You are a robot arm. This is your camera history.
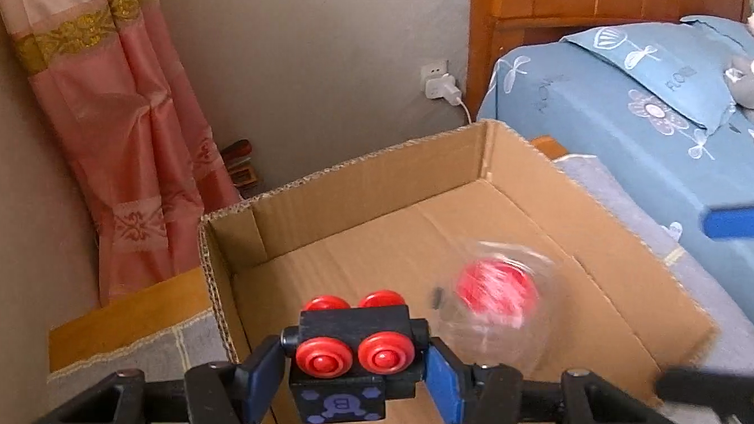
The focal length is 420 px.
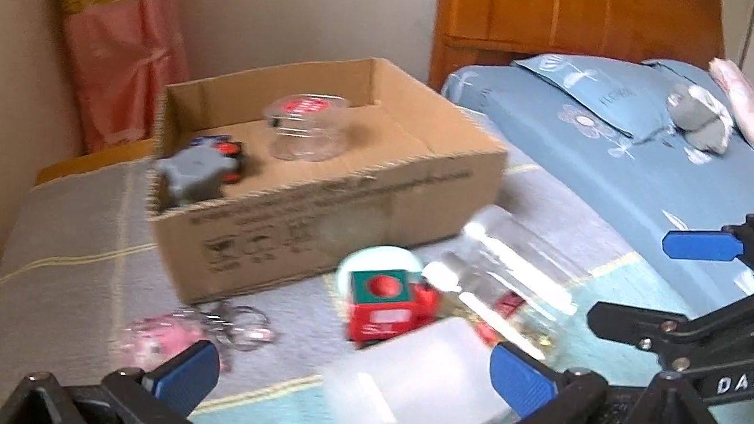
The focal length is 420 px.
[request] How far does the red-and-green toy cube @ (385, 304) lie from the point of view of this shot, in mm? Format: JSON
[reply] {"value_mm": 218}
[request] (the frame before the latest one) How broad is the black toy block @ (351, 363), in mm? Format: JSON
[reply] {"value_mm": 44}
